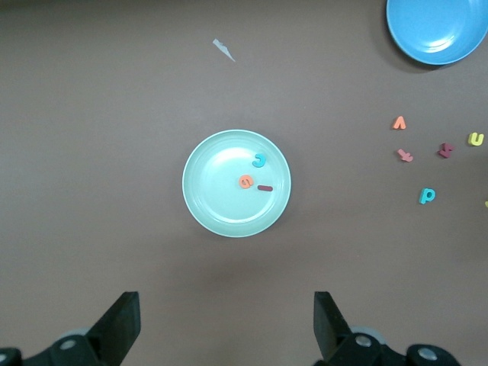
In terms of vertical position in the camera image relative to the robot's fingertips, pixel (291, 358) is further down.
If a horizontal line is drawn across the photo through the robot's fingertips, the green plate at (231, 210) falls above it.
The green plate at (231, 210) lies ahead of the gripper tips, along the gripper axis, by 0.394 m.
